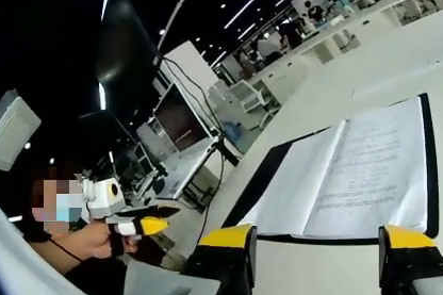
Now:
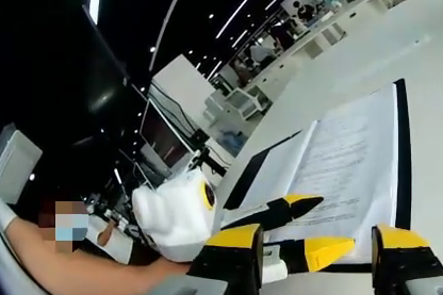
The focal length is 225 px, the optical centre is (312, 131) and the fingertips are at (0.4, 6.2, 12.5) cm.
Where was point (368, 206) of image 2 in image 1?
[405, 192]
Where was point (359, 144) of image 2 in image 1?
[392, 143]
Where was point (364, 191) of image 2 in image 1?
[401, 180]
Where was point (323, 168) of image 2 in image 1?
[358, 161]
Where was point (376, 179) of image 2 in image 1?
[411, 172]
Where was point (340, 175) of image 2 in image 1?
[375, 167]
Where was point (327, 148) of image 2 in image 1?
[360, 145]
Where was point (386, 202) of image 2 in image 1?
[420, 191]
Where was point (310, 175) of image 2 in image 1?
[346, 166]
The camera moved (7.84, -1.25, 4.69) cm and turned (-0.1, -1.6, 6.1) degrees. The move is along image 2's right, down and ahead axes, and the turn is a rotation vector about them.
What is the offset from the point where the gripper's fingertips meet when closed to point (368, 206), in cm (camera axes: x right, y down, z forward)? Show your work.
Match in image 1: (405, 192)
Lens distortion: too large to triangulate
Depth ≈ 21.5 cm
Right of the camera ≈ 5.7 cm
Down from the camera ≈ 7.6 cm
From the fingertips = (right, down, depth) - fingertips = (5.7, 7.6, 21.5) - (0.4, 6.2, 12.5) = (5.3, 1.4, 9.0) cm
If I closed now, would that point be between the fingertips? no
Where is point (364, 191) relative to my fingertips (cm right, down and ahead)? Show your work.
Match in image 1: (401, 180)
Lens distortion: too large to triangulate
Depth ≈ 23.6 cm
Right of the camera ≈ 5.7 cm
Down from the camera ≈ 6.5 cm
From the fingertips = (right, down, depth) - fingertips = (5.7, 6.5, 23.6) - (0.4, 6.2, 12.5) = (5.3, 0.3, 11.1) cm
If I closed now, would that point be between the fingertips? no
